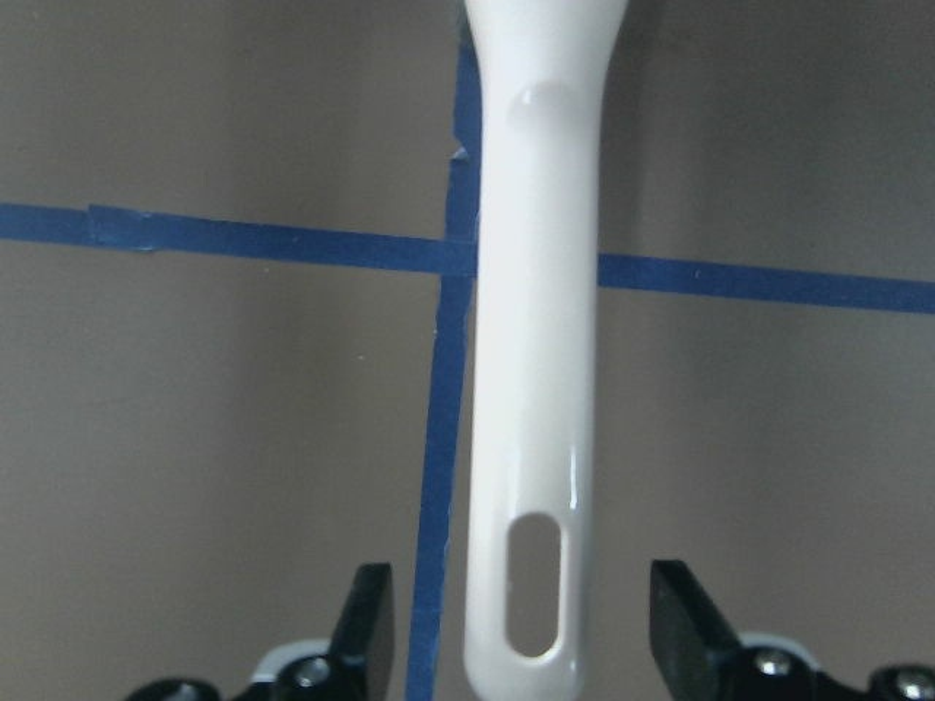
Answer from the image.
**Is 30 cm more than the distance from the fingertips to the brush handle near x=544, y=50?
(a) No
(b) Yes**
b

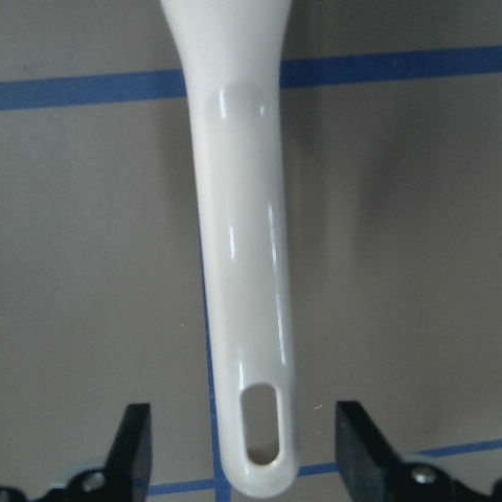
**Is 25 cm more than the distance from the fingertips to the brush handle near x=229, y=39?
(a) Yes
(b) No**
a

